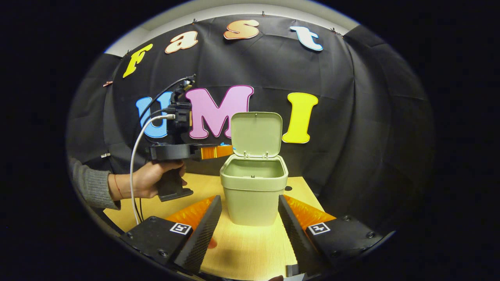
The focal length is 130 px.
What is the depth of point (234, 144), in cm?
50.5
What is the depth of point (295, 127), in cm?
62.7
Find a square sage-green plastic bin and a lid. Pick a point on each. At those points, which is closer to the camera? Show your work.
Square sage-green plastic bin: at (254, 172), depth ≈ 56.4 cm
Lid: at (256, 126), depth ≈ 46.9 cm
Compare the depths: 46.9 < 56.4
Closer: lid
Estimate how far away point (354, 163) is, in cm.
54.5
